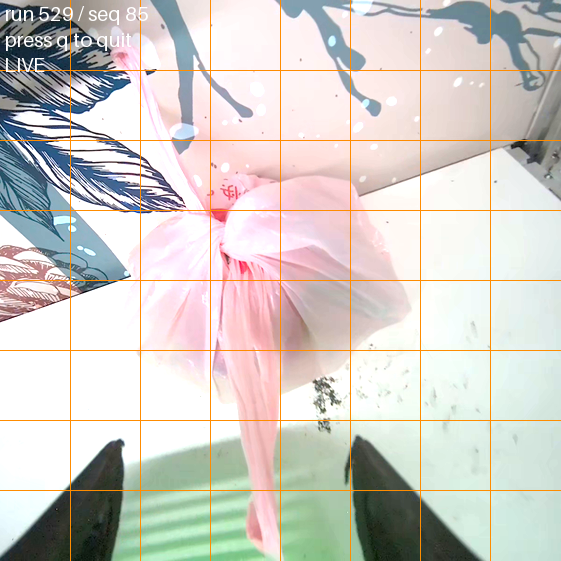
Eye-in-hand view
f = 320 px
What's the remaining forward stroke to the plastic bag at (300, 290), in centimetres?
About 15.9 cm.

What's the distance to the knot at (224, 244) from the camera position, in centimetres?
About 25.5 cm.

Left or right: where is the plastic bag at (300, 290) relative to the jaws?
Right.

